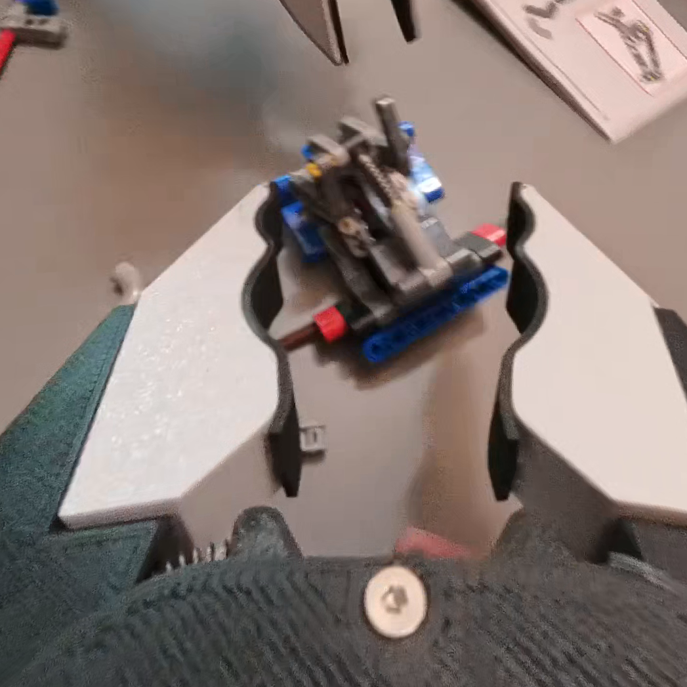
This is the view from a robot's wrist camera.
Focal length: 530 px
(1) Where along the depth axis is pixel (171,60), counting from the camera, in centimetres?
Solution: Around 21.7 cm.
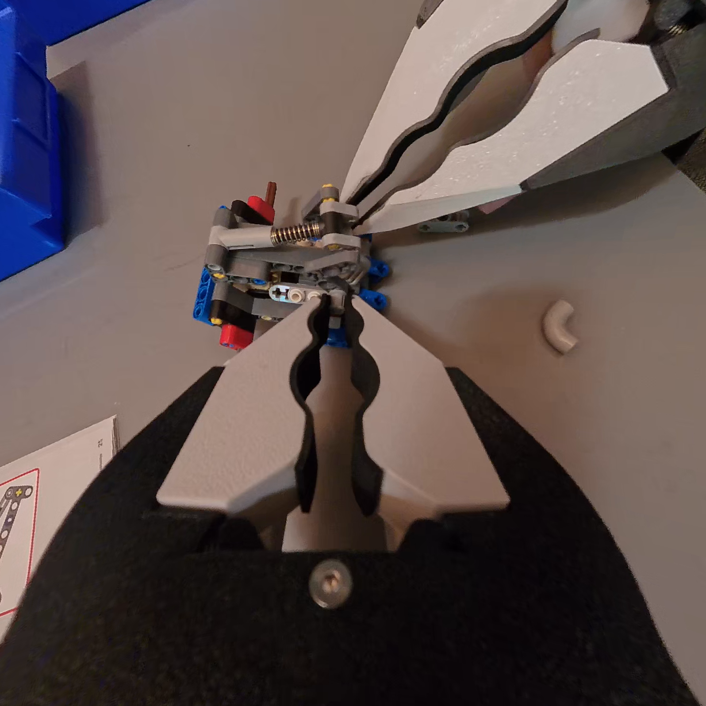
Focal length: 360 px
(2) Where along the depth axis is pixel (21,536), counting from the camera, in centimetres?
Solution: Around 16.0 cm.
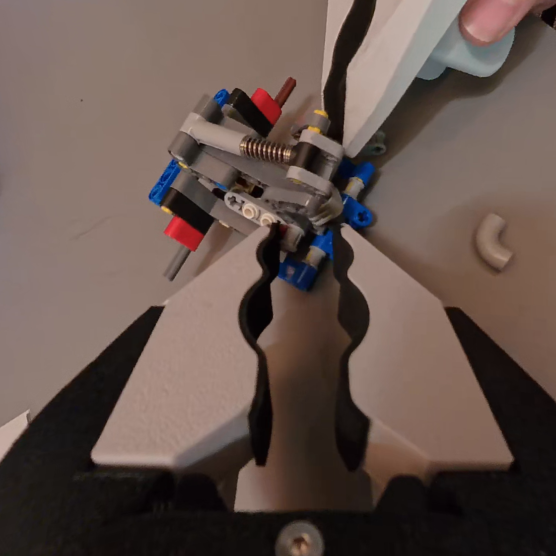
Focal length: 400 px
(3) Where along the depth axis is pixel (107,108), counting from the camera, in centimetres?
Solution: Around 24.3 cm.
